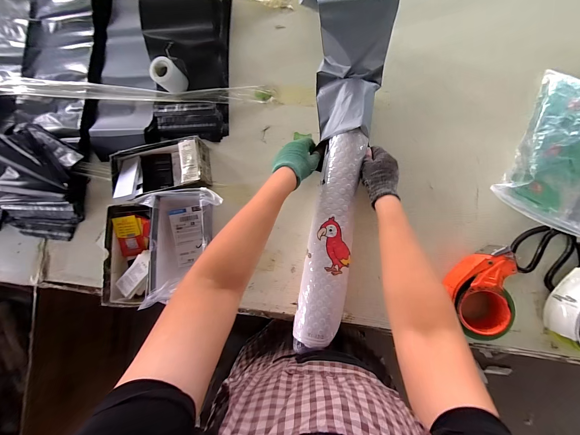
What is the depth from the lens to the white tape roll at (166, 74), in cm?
56.2
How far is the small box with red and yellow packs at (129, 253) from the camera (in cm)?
56.0
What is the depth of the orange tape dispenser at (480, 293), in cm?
46.0
